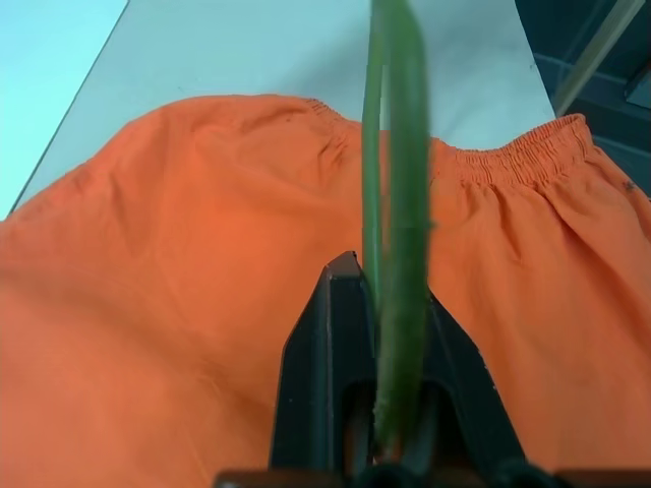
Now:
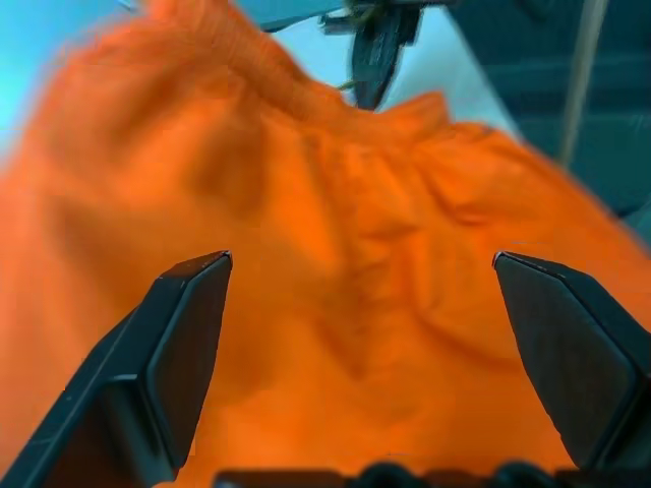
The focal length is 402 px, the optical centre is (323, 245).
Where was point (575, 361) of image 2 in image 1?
on the gripper
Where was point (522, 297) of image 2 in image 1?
on the gripper
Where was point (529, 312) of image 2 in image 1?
on the gripper
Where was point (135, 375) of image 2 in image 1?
on the gripper
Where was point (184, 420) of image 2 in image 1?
on the gripper
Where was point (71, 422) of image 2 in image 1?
on the gripper
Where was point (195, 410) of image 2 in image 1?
on the gripper
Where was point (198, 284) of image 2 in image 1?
on the gripper
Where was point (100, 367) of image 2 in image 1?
on the gripper
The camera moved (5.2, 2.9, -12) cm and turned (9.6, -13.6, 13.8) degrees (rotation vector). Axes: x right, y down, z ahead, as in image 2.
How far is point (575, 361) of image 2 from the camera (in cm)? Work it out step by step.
Match in image 1: it moves with the camera, so can't triangulate
Depth ≈ 7.4 cm
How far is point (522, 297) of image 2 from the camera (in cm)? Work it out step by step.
Match in image 1: it moves with the camera, so can't triangulate
Depth ≈ 9.4 cm
